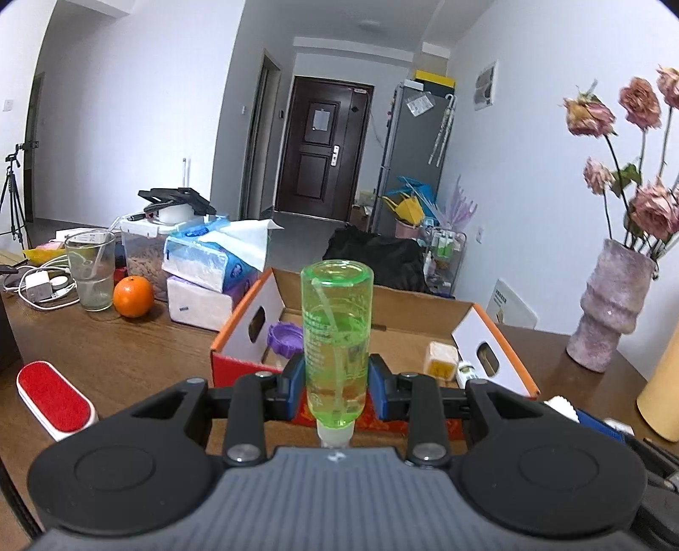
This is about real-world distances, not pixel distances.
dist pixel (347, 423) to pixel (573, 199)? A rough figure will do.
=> Estimated: 1.23 m.
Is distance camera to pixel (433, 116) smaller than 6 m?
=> Yes.
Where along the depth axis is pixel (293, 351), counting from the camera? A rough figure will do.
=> About 0.34 m from the camera.
